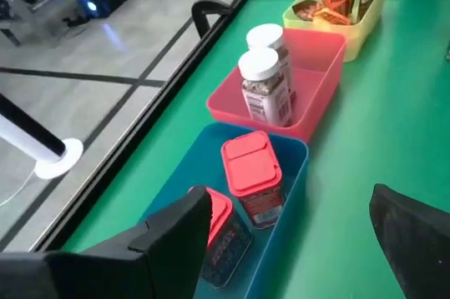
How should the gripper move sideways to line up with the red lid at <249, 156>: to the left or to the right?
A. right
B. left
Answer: B. left
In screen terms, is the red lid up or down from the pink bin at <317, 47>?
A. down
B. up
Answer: A. down
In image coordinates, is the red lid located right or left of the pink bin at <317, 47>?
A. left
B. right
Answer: A. left
